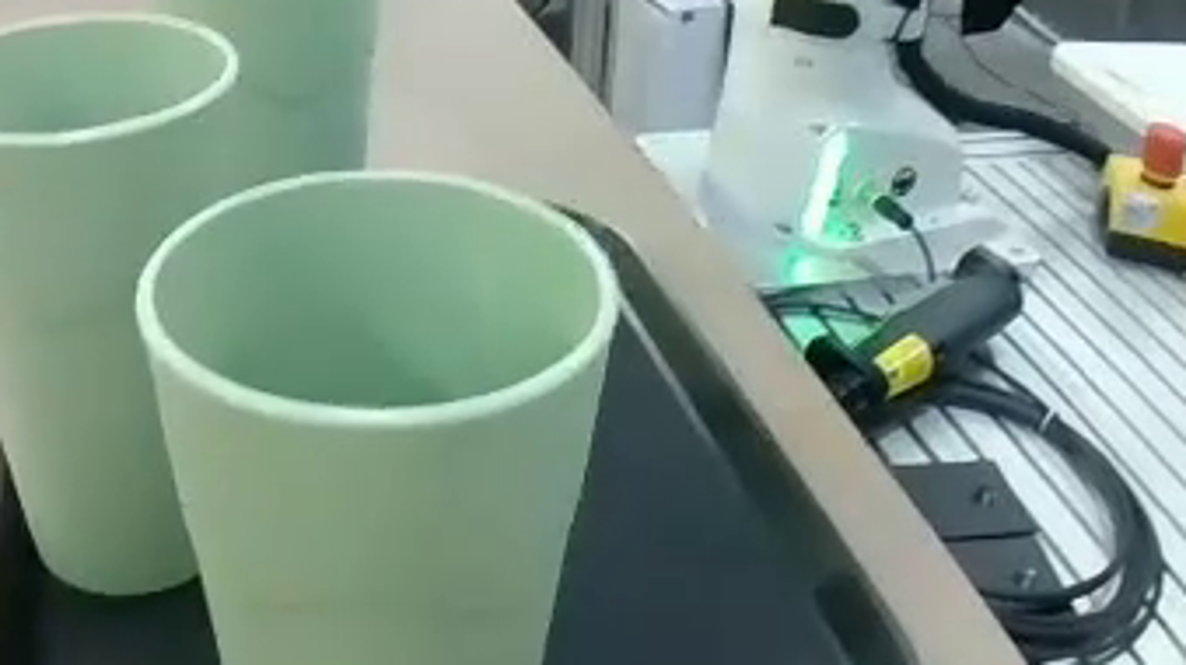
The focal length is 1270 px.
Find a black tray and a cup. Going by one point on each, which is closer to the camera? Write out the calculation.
Black tray: at (715, 610), depth: about 37.7 cm
Cup: at (383, 348), depth: about 28.3 cm
Compare the depths: 28.3 < 37.7
Answer: cup
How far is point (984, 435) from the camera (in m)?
0.69
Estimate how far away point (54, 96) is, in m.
0.35
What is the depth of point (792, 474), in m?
0.41
